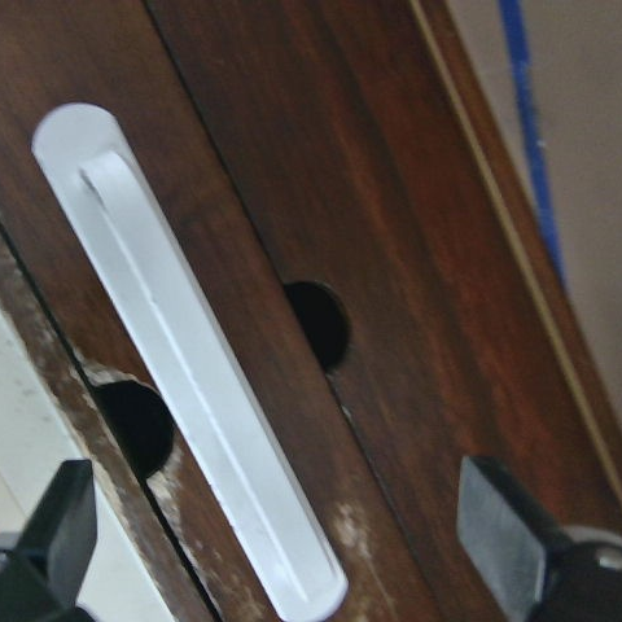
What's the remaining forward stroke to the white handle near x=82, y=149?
0.060 metres ahead.
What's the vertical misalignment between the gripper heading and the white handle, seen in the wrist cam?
0.081 metres up in the tool frame.
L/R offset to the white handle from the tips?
Looks like 0.063 metres left.
